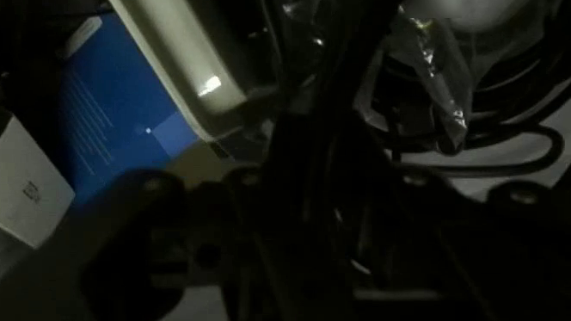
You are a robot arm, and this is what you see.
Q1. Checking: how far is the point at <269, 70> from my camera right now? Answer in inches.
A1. Approximately 8 inches

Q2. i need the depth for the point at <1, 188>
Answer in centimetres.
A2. Approximately 29 centimetres

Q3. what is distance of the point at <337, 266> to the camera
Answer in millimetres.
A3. Approximately 97 millimetres

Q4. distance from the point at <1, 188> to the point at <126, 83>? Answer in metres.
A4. Approximately 0.10 metres

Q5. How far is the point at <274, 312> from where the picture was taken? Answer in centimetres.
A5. Approximately 9 centimetres

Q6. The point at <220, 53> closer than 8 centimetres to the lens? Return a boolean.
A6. False

